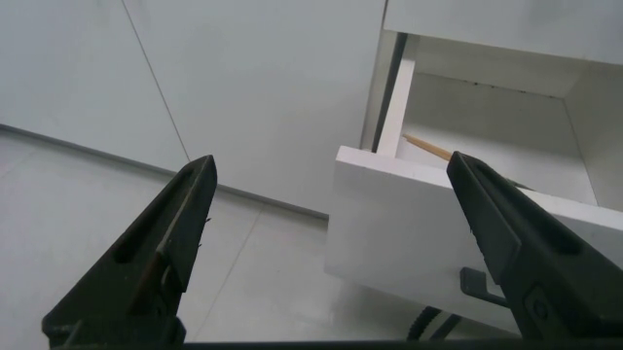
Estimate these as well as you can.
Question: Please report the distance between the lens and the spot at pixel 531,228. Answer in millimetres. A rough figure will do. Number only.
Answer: 87

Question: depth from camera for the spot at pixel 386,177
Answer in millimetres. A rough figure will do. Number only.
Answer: 248

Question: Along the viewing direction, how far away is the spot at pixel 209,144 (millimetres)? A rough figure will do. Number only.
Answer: 678

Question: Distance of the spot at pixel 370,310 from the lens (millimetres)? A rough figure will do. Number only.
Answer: 694

